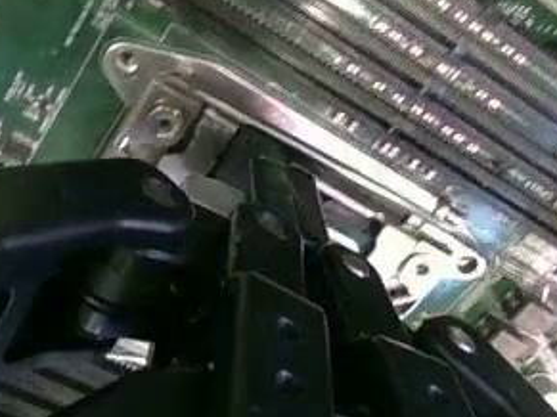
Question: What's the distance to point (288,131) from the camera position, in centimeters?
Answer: 16.4 centimeters.

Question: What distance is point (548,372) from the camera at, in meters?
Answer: 0.209 meters.

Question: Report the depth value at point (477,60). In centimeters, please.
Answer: 15.9 centimeters.

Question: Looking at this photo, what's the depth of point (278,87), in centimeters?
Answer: 15.9 centimeters.

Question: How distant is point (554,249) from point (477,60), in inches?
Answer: 2.2 inches.

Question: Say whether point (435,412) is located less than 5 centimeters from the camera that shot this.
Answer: No.

